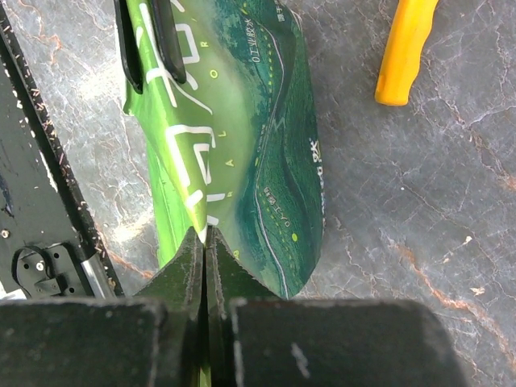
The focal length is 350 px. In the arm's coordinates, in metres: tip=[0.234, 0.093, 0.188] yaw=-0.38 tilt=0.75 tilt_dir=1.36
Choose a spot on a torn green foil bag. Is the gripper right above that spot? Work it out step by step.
Torn green foil bag: at (229, 121)
Where the gripper would land: (237, 185)
Error right in the image: about 0.010 m (as if seen from straight overhead; perspective puts the point's pixel left of the landing spot)
Error up in the image: about 0.048 m
Image right, in the arm's axes = (cos(yaw), sin(yaw)) = (cos(-0.38), sin(-0.38)) = (0.929, -0.371)
Image up, in the arm's axes = (-sin(yaw), cos(yaw)) = (0.371, 0.929)
Move = error right * image right + error up * image up = 0.010 * (0.929, -0.371) + 0.048 * (0.371, 0.929) = (0.027, 0.041) m
New position = tip + move = (0.234, 0.093) + (0.027, 0.041) = (0.261, 0.134) m
Distance to move = sqrt(0.027^2 + 0.041^2) = 0.049 m
Lined up (within 0.02 m)? 0.049 >= 0.02, so no
